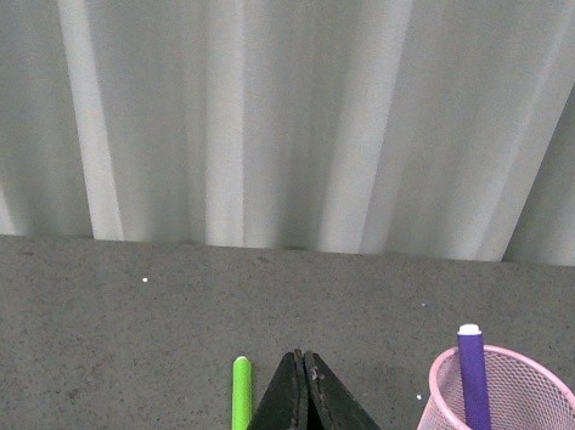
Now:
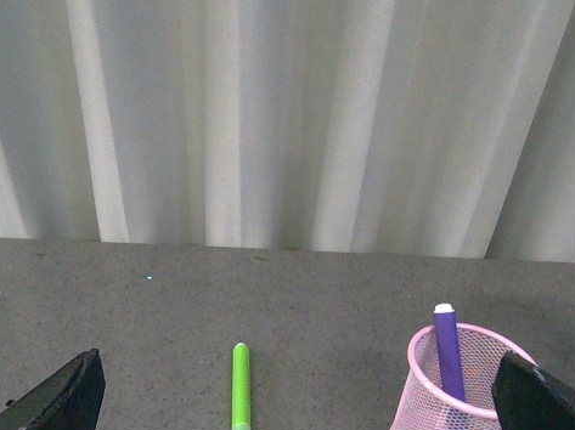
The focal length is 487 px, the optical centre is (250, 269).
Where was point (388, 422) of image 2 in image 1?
out of view
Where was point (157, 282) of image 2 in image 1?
[153, 285]
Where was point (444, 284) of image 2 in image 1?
[460, 290]
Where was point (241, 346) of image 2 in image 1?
[242, 360]
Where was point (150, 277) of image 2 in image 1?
[145, 279]
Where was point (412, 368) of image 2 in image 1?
[434, 397]
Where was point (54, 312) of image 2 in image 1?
[41, 318]
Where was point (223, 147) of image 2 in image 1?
[224, 141]
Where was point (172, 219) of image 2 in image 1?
[169, 216]
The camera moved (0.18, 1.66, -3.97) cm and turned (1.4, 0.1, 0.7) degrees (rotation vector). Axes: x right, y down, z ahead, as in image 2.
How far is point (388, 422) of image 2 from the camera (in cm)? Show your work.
Same point in image 1: out of view, so can't triangulate
Depth by eye ≈ 41.5 cm
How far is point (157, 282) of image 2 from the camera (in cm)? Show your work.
Same point in image 1: (153, 285)
Lens distortion: small
Corrected for the turn = (153, 285) rotated by (-1.4, -0.1, -0.7) degrees = (152, 298)
Shift in y = 298 - 282 = 16 px
Pixels from centre = 298 - 269 = 29 px
Depth = (focal length × move down - pixels from centre × move ahead) / shift = (487 × 1.66 - 29 × (-3.97)) / 16 = (808.42 - (-115.13)) / 16 = 923.55 / 16 = 57.7 cm
